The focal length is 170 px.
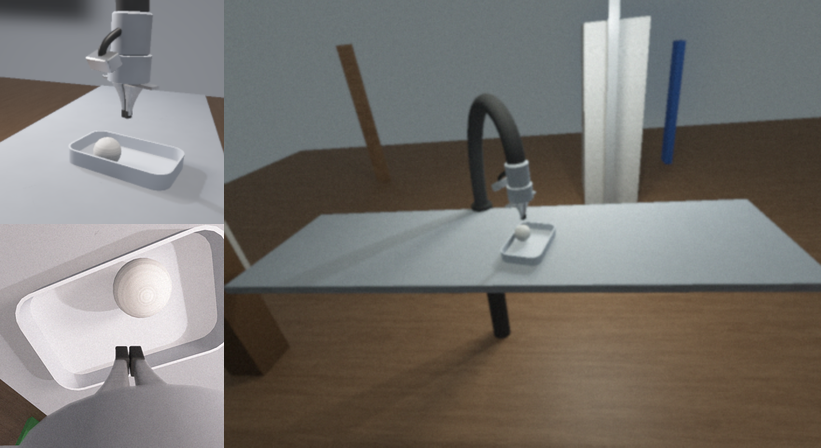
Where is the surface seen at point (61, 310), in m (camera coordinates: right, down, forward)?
(-0.061, -0.031, 0.208)

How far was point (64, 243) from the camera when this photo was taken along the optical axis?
0.178 metres

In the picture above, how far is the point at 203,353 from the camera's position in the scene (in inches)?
8.09

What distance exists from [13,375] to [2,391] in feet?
4.064

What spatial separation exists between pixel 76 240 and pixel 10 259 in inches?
2.93

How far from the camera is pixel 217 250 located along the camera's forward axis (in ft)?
0.558

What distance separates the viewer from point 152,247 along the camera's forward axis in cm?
15.3

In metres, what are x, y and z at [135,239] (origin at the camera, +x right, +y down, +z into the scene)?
(0.024, -0.100, 0.177)

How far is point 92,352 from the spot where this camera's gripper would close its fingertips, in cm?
12.3

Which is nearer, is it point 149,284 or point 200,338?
point 149,284

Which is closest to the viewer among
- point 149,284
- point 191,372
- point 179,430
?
point 179,430

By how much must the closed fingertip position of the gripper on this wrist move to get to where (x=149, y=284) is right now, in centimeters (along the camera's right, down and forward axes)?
(2.0, -5.6, 2.3)

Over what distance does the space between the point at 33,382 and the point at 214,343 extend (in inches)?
10.16

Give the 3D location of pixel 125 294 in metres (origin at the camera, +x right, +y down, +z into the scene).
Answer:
(0.011, -0.037, 0.150)

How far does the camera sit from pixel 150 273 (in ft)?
0.465

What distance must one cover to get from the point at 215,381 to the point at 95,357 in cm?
19.1

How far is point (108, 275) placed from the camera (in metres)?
0.190

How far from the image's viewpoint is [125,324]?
0.218 meters

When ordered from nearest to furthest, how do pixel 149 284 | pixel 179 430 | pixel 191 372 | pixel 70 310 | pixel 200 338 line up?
pixel 179 430, pixel 149 284, pixel 70 310, pixel 200 338, pixel 191 372

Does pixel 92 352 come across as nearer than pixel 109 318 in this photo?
No

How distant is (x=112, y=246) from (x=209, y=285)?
118 millimetres

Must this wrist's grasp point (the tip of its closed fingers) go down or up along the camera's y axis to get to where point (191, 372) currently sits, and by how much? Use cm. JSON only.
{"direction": "down", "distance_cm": 4.2}

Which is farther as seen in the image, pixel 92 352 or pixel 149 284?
pixel 92 352

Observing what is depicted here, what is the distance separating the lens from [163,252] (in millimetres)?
180

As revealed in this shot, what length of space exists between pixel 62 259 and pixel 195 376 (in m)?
0.244

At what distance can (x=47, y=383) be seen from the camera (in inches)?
10.39

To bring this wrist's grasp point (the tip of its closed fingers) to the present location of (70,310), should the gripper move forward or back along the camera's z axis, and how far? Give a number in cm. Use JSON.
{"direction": "forward", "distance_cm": 8.9}
